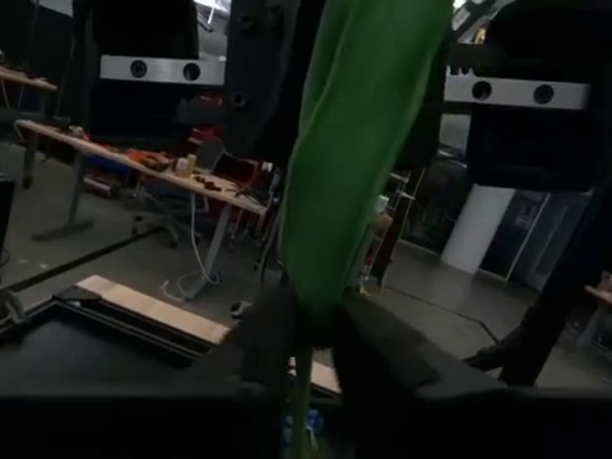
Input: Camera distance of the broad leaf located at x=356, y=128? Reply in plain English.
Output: I'd say 0.09 metres.
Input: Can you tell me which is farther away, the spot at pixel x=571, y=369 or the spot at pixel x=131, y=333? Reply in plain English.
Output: Probably the spot at pixel x=571, y=369.
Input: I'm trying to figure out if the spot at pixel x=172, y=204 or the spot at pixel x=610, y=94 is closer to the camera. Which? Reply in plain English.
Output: The spot at pixel x=610, y=94 sits closer.
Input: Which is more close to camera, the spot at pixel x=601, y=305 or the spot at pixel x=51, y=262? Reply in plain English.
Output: Looks like the spot at pixel x=51, y=262.
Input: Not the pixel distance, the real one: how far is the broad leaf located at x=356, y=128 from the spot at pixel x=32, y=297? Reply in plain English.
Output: The distance is about 2.61 metres.
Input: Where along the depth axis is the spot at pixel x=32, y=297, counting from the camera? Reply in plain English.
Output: Estimated at 2.17 metres.
